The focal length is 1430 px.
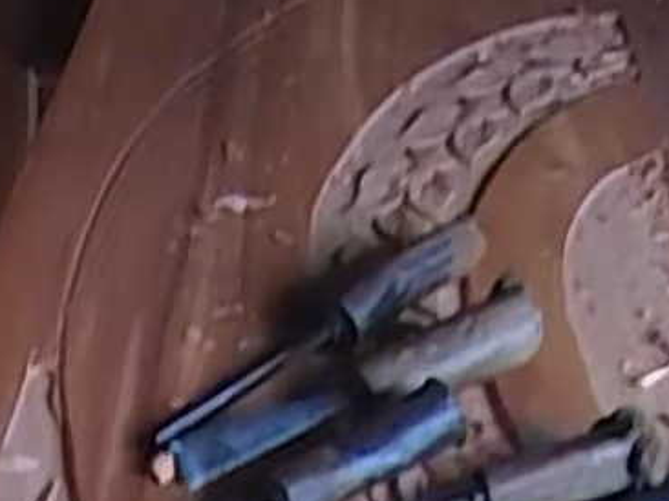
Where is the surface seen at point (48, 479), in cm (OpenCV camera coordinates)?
(-12.7, 10.2, 62.7)

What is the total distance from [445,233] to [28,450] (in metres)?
0.253

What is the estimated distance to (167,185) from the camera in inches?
32.50

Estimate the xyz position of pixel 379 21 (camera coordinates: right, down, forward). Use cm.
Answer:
(3.4, -17.4, 109.5)

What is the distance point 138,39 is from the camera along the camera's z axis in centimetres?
95.0

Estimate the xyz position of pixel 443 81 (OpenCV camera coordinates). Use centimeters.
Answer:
(7.4, -11.5, 98.4)

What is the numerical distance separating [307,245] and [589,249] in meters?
0.166

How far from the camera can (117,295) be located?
0.730 m

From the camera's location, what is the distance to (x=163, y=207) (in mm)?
809

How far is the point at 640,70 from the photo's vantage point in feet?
3.455

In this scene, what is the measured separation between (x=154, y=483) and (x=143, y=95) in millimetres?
351

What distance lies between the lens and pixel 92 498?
0.619 m

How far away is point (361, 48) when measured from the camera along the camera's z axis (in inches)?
42.87

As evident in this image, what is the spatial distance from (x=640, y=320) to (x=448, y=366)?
153 millimetres

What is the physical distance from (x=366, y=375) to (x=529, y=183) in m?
0.253

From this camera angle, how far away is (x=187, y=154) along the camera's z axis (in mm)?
858

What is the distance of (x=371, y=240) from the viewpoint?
2.704ft

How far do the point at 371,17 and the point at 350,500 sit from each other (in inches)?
21.73
